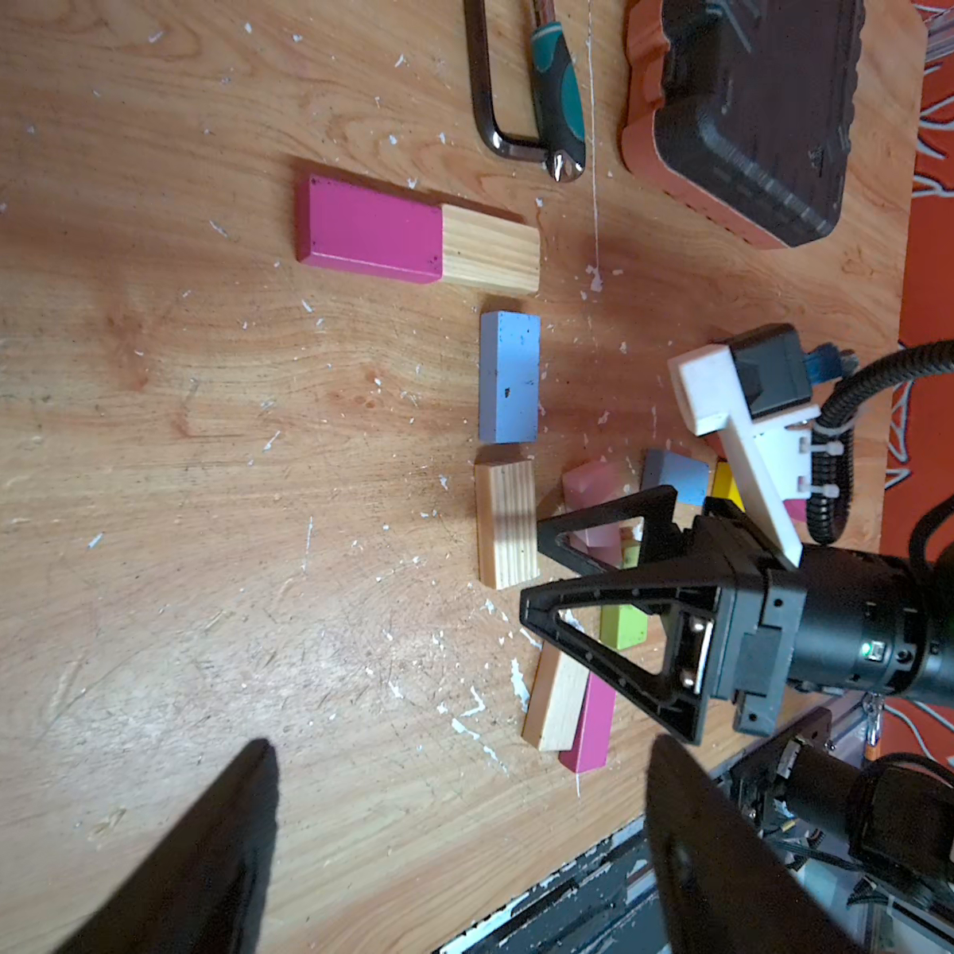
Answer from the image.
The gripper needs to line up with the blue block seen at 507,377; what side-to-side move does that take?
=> Looks like 0.022 m right.
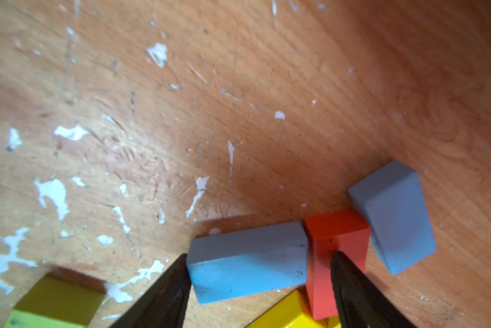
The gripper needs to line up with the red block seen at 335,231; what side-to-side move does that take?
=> Looks like 0.035 m right.
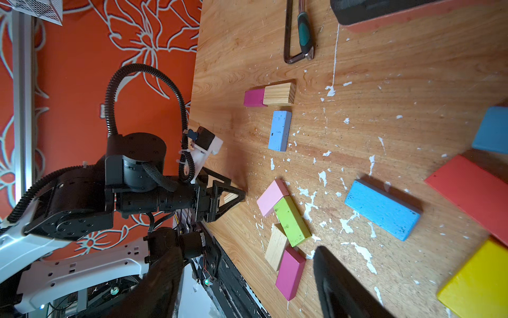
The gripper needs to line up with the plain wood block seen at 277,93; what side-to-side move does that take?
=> Looks like 0.046 m right.
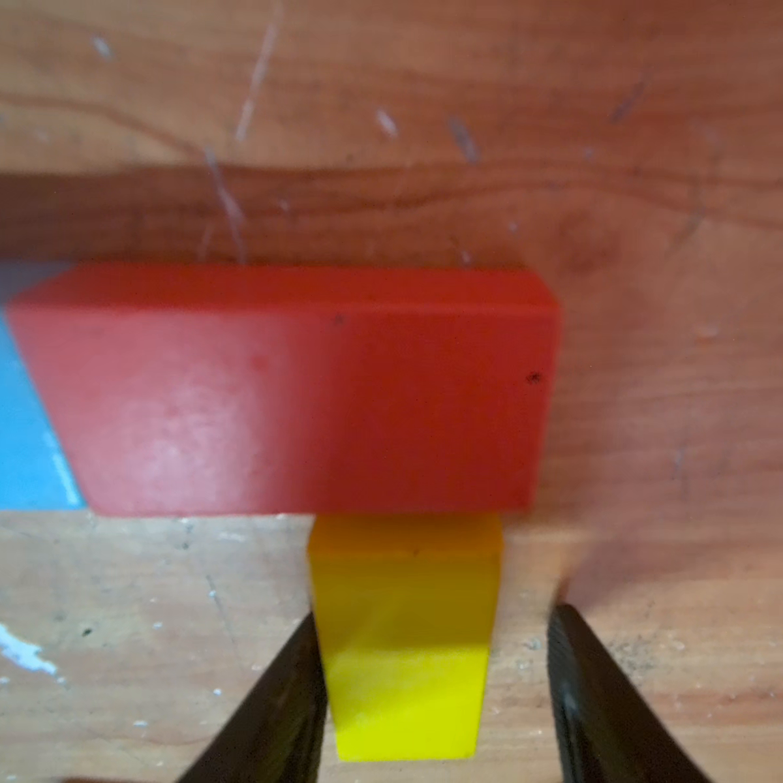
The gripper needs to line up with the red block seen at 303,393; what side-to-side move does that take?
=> Looks like 0.017 m left.
